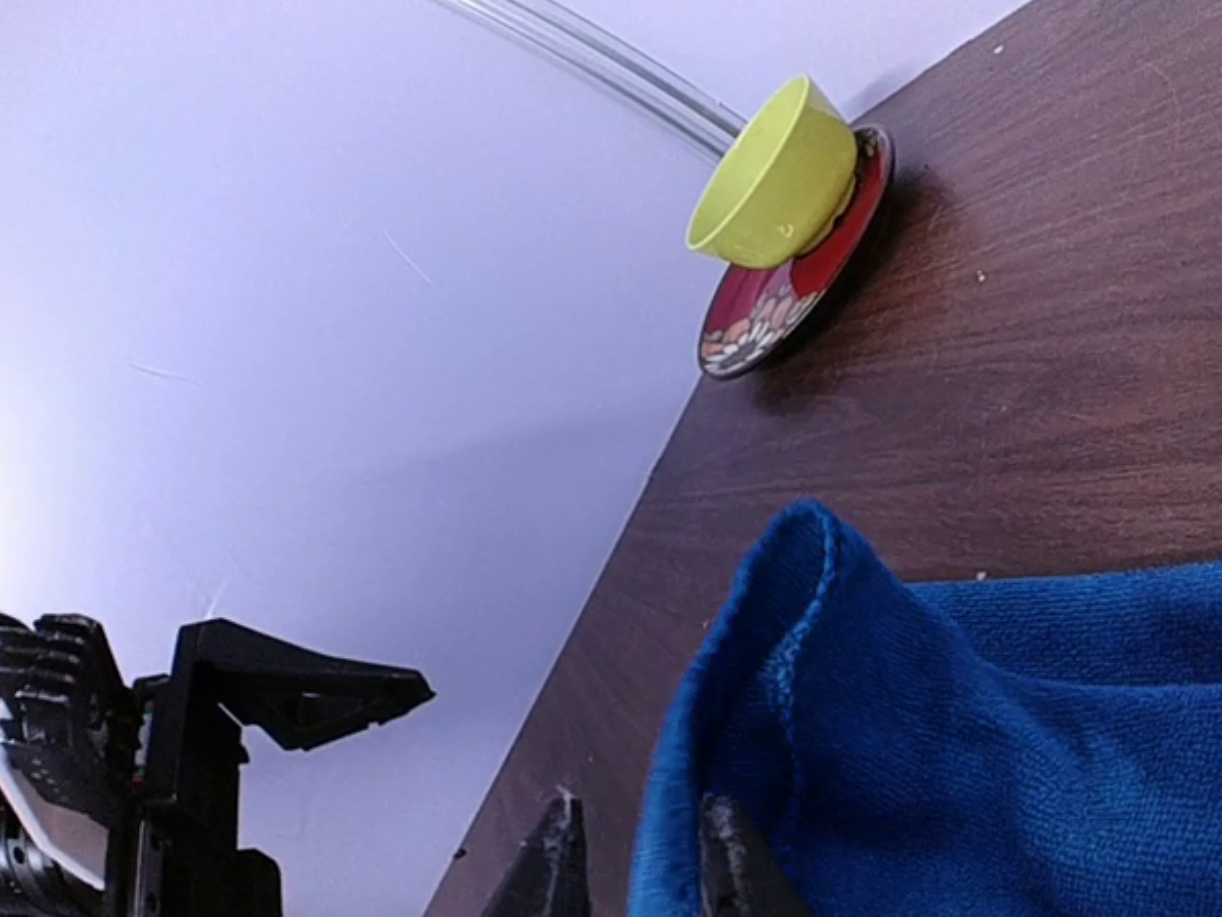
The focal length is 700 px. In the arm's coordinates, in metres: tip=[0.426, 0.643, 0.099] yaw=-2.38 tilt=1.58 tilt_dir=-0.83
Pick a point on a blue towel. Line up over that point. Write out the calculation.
Blue towel: pixel (993, 764)
Going straight down, the gripper lands at: (916, 907)
Offset right in the image ≈ 0.028 m
Offset up in the image ≈ 0.015 m
Image right, in the arm's axes = (cos(yaw), sin(yaw)) = (cos(-2.38), sin(-2.38)) = (-0.724, -0.690)
Image up, in the arm's axes = (-sin(yaw), cos(yaw)) = (0.690, -0.724)
Move = offset right × image right + offset up × image up = 0.028 × (-0.724, -0.690) + 0.015 × (0.690, -0.724) = (-0.010, -0.030) m
New position = tip + move = (0.426, 0.643) + (-0.010, -0.030) = (0.416, 0.613) m
Length of the move = √((-0.010)² + (-0.030)²) = 0.032 m
Lined up to begin with (within 0.02 m)? 0.032 ≥ 0.02, so no
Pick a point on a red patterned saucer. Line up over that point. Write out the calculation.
Red patterned saucer: pixel (759, 304)
Going straight down, the gripper lands at: (916, 907)
Offset right in the image ≈ 0.051 m (measured parallel to the ground, though from here the point appears left of the landing spot)
Offset up in the image ≈ 0.313 m
Image right, in the arm's axes = (cos(yaw), sin(yaw)) = (cos(-2.38), sin(-2.38)) = (-0.724, -0.690)
Image up, in the arm's axes = (-sin(yaw), cos(yaw)) = (0.690, -0.724)
Move = offset right × image right + offset up × image up = 0.051 × (-0.724, -0.690) + 0.313 × (0.690, -0.724) = (0.179, -0.262) m
New position = tip + move = (0.426, 0.643) + (0.179, -0.262) = (0.605, 0.381) m
Length of the move = √(0.179² + (-0.262)²) = 0.317 m
Lined up to begin with (within 0.02 m)? 0.317 ≥ 0.02, so no
